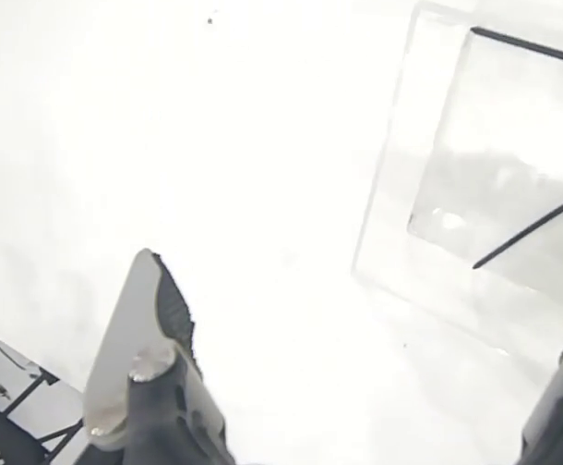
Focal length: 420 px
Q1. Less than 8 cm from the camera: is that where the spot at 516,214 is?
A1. no

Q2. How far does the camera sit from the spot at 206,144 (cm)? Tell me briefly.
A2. 24.3 cm.

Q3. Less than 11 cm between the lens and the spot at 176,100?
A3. no

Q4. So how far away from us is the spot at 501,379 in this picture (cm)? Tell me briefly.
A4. The depth is 16.7 cm.

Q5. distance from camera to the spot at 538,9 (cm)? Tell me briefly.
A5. 10.9 cm from the camera.

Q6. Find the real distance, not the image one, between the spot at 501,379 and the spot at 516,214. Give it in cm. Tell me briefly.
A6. My estimate is 8.0 cm.

